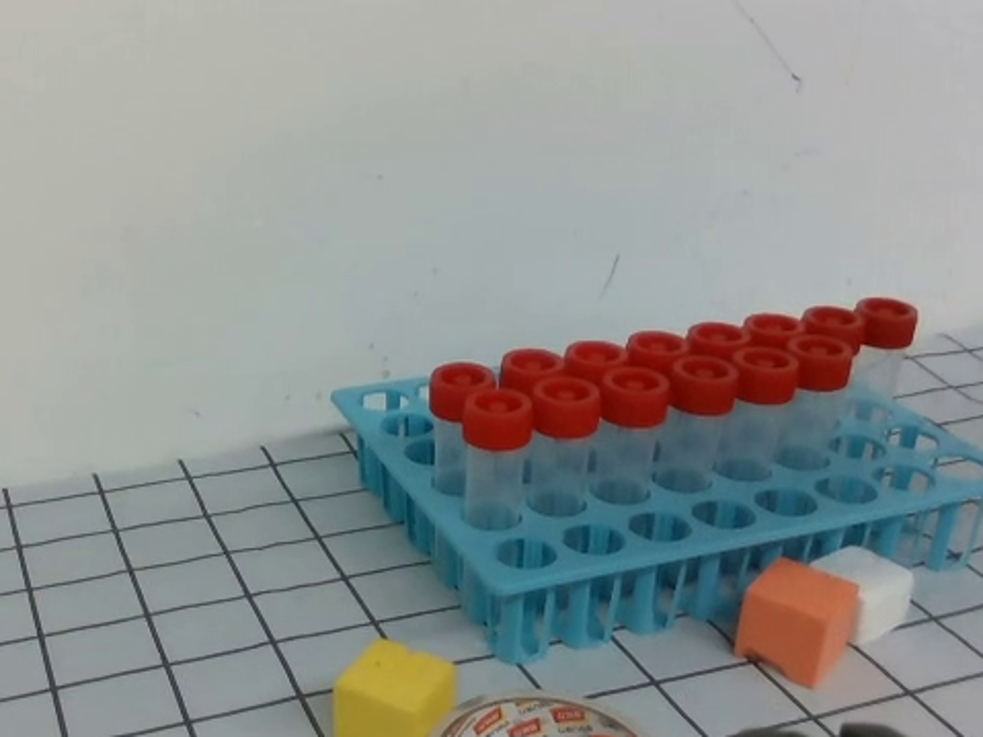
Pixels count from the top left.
Q: Is the orange block at pixel <799, 610> small enough across to fit a 90 mm opening?
(1) Yes (2) No
A: 1
